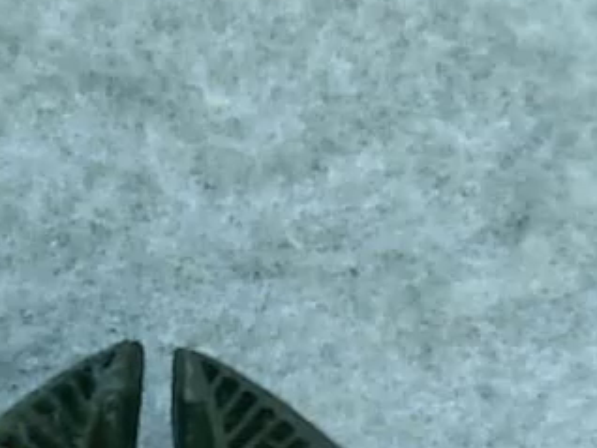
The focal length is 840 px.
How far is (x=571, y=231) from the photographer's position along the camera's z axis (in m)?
0.14

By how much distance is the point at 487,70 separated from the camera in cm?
14.3

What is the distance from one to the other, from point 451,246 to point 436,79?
0.091 feet

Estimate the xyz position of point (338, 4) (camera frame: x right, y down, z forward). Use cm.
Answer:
(0.7, -3.7, 14.3)

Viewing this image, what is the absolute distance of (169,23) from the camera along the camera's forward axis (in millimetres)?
140

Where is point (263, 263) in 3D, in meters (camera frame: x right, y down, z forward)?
(-0.006, 0.006, 0.137)

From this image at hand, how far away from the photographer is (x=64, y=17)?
13.9cm

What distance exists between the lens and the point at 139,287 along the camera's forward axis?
13.5 cm

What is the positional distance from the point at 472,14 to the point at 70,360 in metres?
0.09

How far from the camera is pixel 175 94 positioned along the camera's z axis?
13.9 centimetres

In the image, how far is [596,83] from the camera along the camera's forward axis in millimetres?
145

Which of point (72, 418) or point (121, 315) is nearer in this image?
point (72, 418)

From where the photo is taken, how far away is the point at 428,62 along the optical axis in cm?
14.3

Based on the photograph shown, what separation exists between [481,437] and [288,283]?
0.126 feet

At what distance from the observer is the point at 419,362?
0.452ft

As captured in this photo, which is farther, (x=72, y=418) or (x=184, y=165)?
(x=184, y=165)

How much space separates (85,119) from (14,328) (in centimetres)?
3.6

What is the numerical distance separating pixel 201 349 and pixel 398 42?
6.0 cm

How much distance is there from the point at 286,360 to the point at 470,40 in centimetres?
6.1

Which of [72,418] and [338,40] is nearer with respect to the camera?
[72,418]

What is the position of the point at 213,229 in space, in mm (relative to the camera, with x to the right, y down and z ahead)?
(-14, 1, 137)
